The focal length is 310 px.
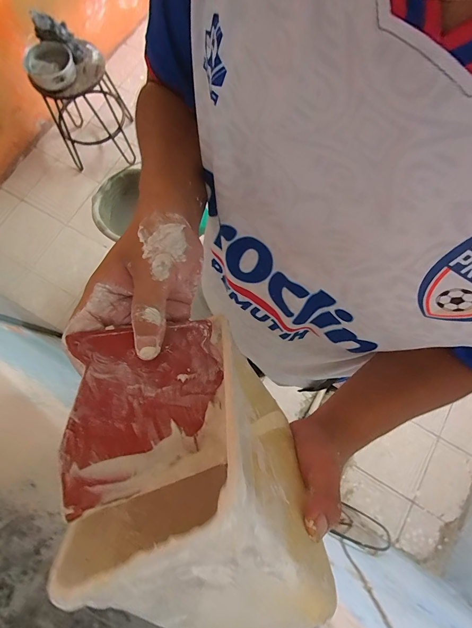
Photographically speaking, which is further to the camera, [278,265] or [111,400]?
[278,265]

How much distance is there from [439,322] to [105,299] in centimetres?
23.9

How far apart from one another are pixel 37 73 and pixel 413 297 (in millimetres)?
1787

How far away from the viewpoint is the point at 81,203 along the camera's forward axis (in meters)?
1.743

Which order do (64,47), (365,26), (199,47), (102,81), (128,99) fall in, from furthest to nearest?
(128,99) > (102,81) > (64,47) > (199,47) > (365,26)

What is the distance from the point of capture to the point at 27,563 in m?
0.265

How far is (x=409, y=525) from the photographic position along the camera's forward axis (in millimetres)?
1279

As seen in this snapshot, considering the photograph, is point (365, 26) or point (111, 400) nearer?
point (365, 26)

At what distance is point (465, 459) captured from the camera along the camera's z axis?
1380 mm

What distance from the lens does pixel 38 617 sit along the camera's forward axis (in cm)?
22.6

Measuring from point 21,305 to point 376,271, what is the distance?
181.3 centimetres

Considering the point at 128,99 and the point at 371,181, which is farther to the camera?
the point at 128,99

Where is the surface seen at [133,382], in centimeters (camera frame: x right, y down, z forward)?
(-6.9, 4.6, 20.6)

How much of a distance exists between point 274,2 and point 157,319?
195 millimetres

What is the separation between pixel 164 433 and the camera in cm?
19.9

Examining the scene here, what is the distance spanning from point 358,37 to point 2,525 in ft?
1.479

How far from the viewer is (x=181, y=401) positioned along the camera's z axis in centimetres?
21.3

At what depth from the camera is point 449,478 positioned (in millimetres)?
1360

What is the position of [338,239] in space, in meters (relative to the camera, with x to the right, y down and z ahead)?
(0.072, -0.053, 0.216)

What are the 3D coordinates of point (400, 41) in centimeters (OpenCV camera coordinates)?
(7.5, -12.5, 14.0)

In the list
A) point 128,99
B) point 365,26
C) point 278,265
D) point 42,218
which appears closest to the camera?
point 365,26

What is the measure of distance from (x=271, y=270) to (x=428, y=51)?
0.196 meters

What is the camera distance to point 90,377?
0.195 meters
